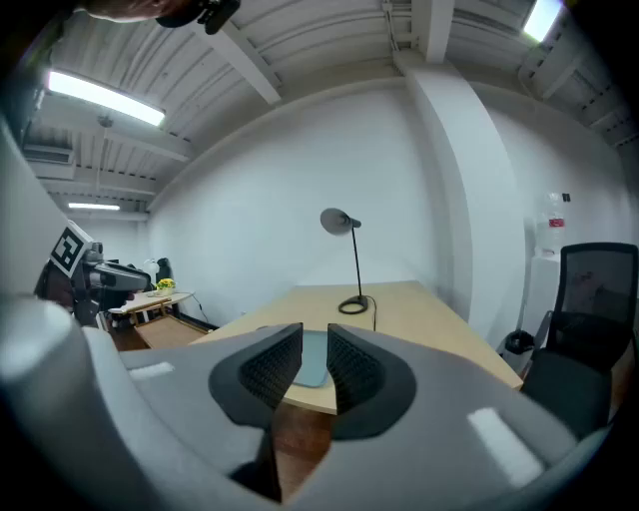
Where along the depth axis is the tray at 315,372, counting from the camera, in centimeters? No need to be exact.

33

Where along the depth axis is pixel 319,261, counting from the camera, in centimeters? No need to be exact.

118

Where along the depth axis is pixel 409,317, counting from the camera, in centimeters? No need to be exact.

52

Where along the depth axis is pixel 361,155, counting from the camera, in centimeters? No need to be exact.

100

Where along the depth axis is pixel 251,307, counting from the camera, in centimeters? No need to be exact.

147

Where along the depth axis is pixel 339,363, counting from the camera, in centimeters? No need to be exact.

8

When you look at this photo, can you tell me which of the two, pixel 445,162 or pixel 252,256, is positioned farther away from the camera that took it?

pixel 252,256

